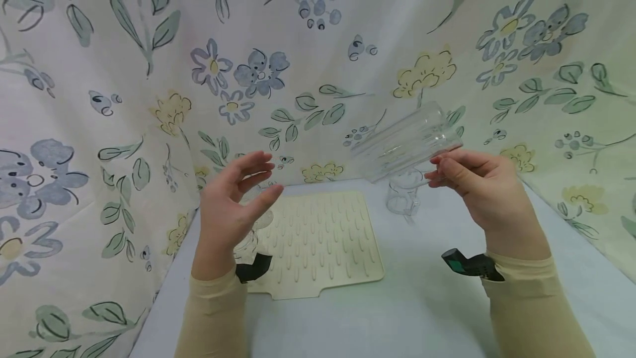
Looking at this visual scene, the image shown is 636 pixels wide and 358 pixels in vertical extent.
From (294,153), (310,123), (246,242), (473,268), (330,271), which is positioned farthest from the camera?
(294,153)

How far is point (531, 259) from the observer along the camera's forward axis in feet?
0.92

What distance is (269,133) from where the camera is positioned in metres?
0.61

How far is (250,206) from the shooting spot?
29.1cm

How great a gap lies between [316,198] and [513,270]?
1.639ft

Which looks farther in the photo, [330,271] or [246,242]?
[330,271]

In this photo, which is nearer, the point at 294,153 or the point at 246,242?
the point at 246,242

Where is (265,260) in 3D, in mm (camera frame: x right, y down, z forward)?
(-87, 148, 382)

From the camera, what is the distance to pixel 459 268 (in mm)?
337

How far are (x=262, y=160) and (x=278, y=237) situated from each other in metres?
0.33

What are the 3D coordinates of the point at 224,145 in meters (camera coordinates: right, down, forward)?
(-0.253, -0.101, 0.626)

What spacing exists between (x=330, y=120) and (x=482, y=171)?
0.37m

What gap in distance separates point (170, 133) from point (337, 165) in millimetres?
445

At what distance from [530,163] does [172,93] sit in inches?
37.24

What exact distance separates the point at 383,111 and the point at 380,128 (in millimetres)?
47

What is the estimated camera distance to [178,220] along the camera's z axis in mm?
618

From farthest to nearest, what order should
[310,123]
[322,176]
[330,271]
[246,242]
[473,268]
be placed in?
[322,176], [310,123], [330,271], [246,242], [473,268]

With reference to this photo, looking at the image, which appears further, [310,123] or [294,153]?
[294,153]

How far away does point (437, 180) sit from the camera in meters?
0.34

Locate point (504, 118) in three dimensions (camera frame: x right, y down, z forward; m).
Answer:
(0.507, -0.183, 0.635)

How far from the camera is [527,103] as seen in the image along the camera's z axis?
1.955 feet

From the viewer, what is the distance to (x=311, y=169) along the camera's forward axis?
0.73 m

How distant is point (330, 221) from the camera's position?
25.49 inches
